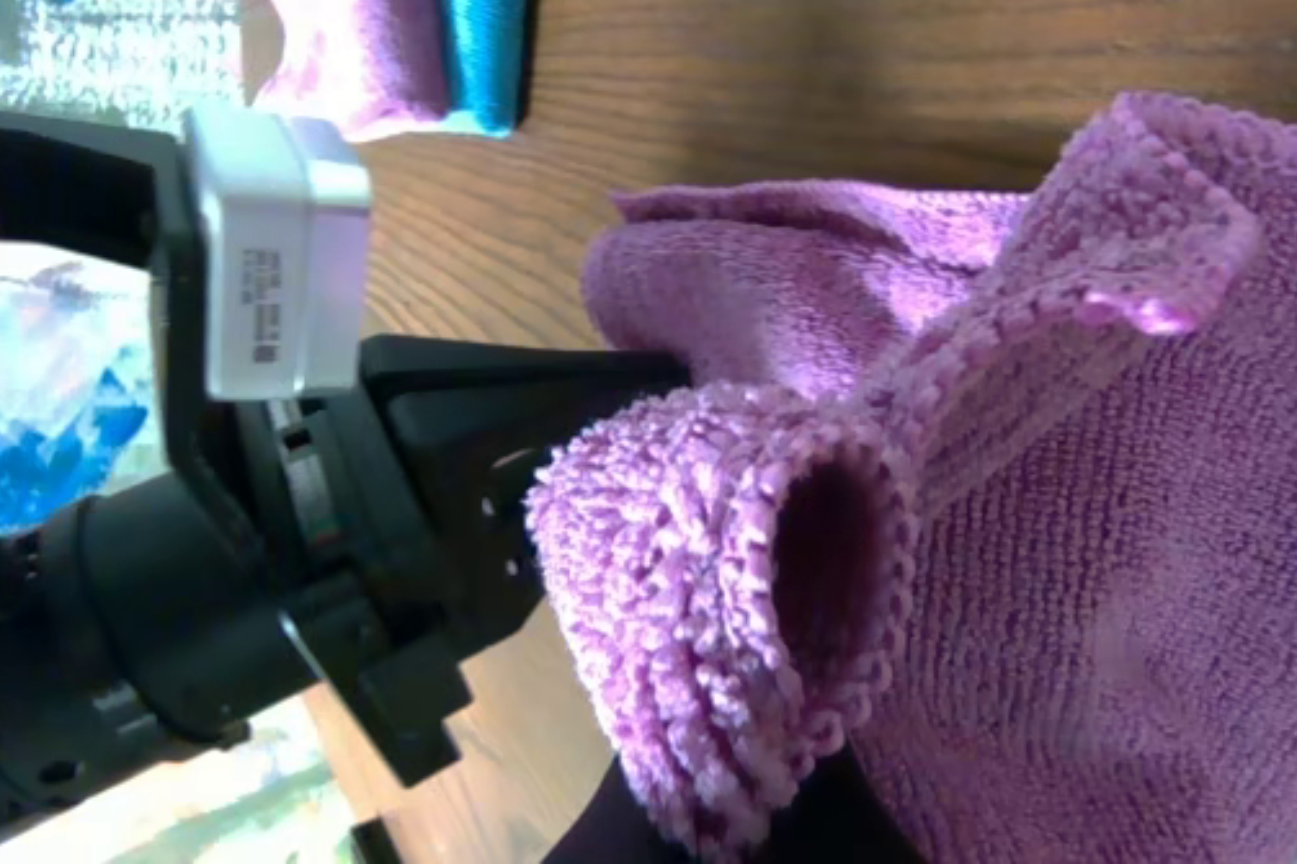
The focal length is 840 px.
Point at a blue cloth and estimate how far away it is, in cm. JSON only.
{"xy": [480, 112], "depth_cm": 30.5}
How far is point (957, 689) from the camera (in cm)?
12.5
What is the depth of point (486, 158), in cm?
34.6
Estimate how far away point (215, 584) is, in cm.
16.0
